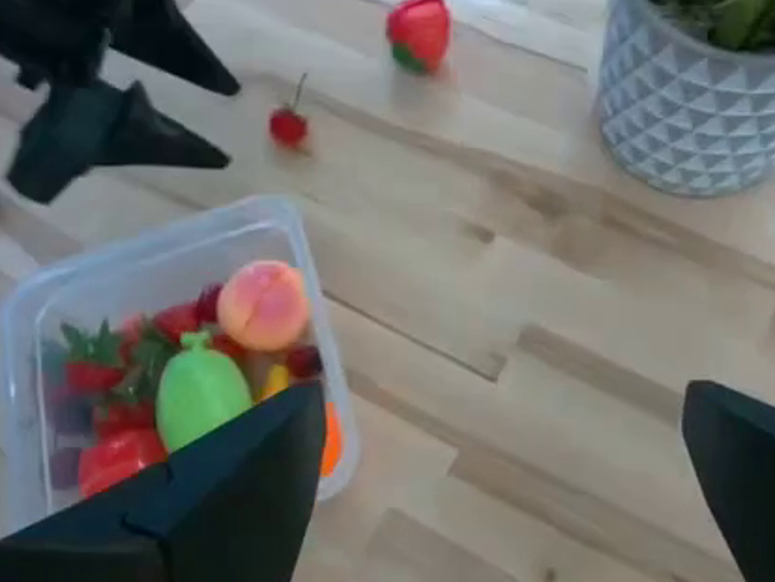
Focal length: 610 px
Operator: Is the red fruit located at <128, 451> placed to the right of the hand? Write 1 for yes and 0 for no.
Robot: 0
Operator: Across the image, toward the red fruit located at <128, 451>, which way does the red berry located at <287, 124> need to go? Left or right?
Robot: left
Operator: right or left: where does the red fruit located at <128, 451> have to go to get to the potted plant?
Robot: right
